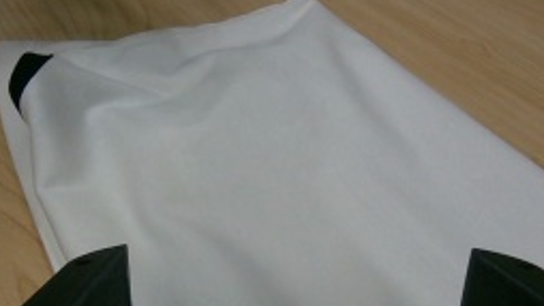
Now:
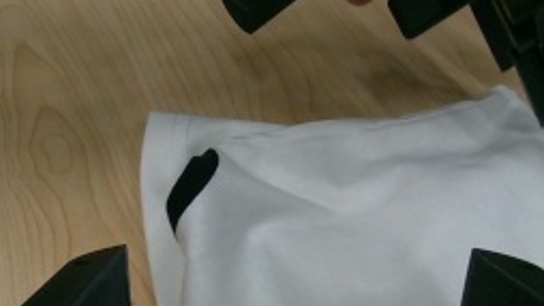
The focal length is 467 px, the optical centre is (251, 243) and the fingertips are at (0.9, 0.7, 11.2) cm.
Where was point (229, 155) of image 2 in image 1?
[71, 63]
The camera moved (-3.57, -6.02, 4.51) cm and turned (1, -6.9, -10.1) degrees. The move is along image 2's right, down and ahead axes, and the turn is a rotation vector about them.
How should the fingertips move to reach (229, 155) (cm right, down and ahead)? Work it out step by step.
Same point in image 1: (71, 63)
Lens distortion: small
With the camera's turn undone = (71, 63) rotated by (-1, 6.9, 10.1) degrees = (165, 55)
Parallax in y = 55 - 155 = -100 px
Pixels from centre = 55 - 243 = -188 px
Depth = (focal length × move down - pixels from centre × move ahead) / parallax = (467 × (-6.02) - (-188) × 4.51) / (-100) = (-2811.34 - (-847.88)) / (-100) = -1963.46 / (-100) = 19.6 cm
Right of the camera = (x - centre x) × depth / focal length = (229 - 251) × 19.6 / 467 = -0.9 cm
Down from the camera = (y - centre y) × depth / focal length = (155 - 243) × 19.6 / 467 = -3.7 cm
From the fingertips = (right, down, depth) - fingertips = (-0.9, -3.7, 19.6) - (0.9, 0.7, 11.2) = (-1.8, -4.4, 8.4) cm
Is that point where the fingertips would close? no
